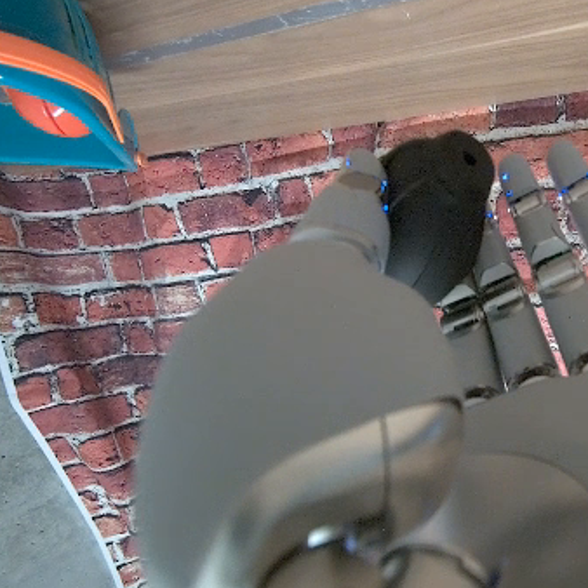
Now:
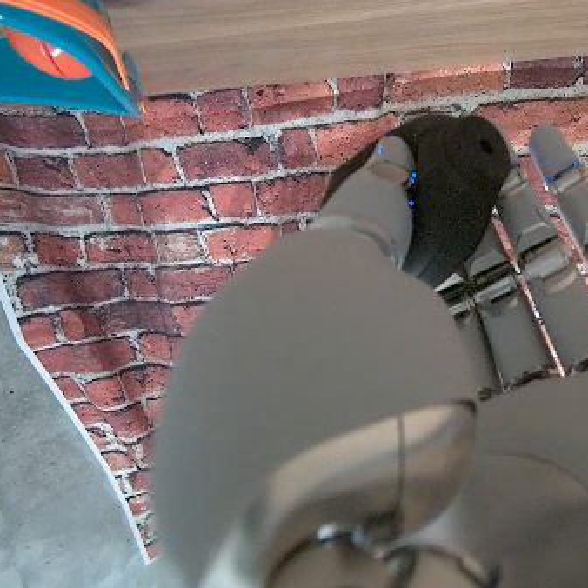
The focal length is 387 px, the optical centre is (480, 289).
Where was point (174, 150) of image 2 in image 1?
[175, 205]
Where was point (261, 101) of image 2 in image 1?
[259, 155]
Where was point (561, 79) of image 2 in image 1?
[543, 117]
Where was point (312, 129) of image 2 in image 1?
[308, 178]
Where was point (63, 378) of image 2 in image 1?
[57, 439]
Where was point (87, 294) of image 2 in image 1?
[85, 352]
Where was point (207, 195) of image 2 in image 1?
[207, 247]
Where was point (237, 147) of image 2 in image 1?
[236, 199]
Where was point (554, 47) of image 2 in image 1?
[535, 88]
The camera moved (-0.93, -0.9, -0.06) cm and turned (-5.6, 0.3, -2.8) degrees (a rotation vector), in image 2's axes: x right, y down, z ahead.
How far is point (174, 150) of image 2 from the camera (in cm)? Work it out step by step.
Same point in image 1: (175, 205)
Lens distortion: small, but non-square pixels can throw off triangulation
Depth ≈ 70.3 cm
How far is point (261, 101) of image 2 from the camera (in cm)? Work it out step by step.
Same point in image 1: (259, 155)
Lens distortion: small, but non-square pixels can throw off triangulation
Depth ≈ 63.5 cm
